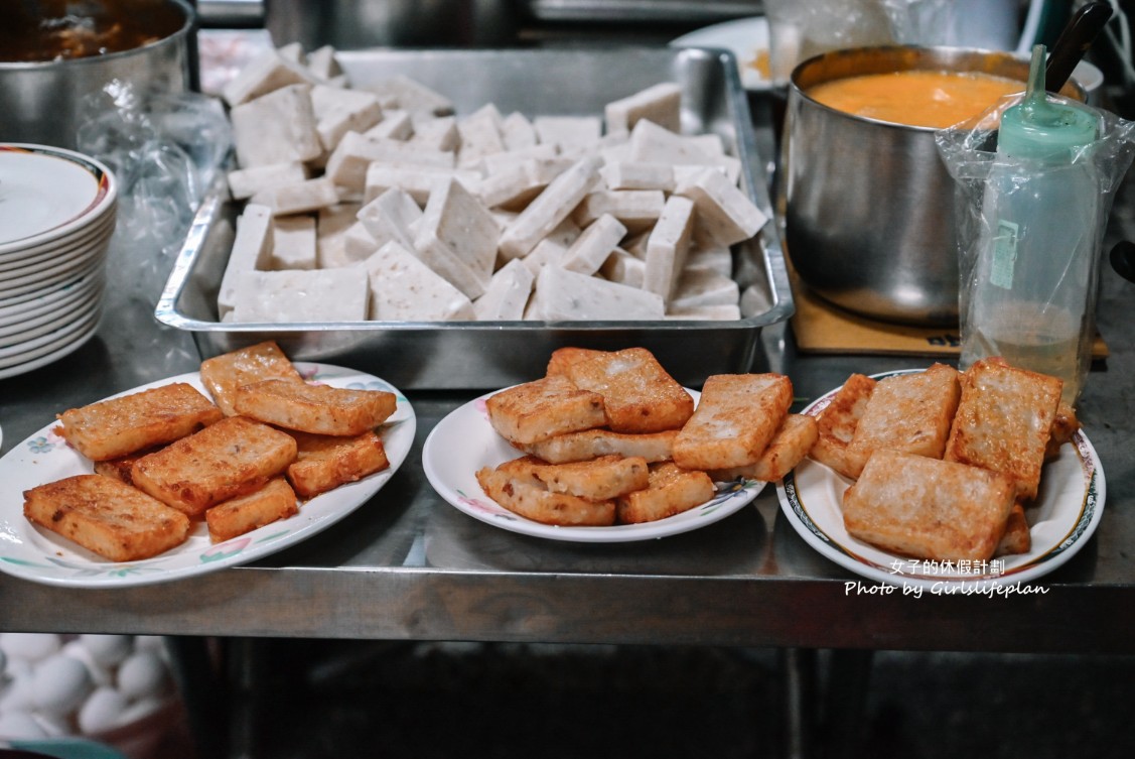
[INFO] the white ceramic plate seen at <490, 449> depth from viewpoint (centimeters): 105.6
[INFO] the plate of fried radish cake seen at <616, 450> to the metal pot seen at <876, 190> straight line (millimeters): 280
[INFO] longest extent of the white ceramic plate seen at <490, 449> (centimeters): 19.0
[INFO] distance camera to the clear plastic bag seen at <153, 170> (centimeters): 134.1
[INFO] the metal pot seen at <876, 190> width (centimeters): 21.5
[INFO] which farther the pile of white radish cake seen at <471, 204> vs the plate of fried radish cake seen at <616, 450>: pile of white radish cake
